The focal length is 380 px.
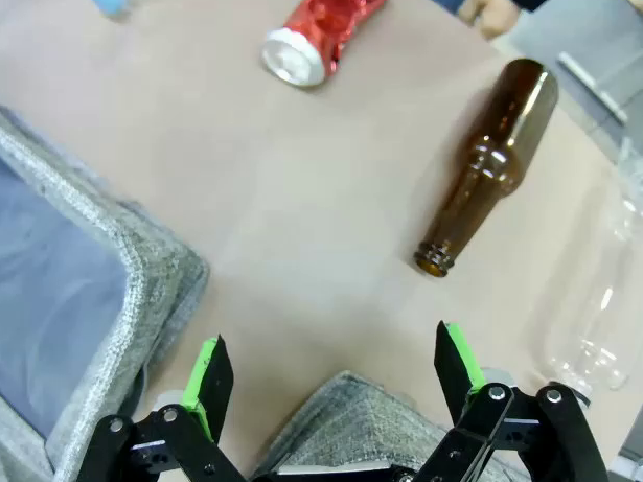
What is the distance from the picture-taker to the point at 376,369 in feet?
0.82

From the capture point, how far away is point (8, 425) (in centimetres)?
19.7

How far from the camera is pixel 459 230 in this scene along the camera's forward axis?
232 mm

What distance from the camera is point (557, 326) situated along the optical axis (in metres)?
0.28

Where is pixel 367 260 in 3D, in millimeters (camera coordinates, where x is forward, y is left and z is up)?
(260, -32, -14)

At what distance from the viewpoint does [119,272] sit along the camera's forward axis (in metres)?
0.23

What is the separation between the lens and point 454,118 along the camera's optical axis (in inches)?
11.10

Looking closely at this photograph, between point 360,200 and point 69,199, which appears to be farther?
point 360,200

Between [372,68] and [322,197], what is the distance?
114mm

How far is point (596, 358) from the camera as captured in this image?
278 millimetres

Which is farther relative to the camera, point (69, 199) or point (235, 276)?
point (235, 276)

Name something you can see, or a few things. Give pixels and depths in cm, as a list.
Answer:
- brown bottle (490, 166): 23.4 cm

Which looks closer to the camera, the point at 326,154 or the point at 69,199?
the point at 69,199

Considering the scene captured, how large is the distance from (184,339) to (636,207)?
0.44 m

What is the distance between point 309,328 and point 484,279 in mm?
136

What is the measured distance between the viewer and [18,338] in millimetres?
216

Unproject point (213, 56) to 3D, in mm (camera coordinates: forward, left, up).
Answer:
(262, 82, 142)

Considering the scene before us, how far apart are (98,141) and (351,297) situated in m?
0.22
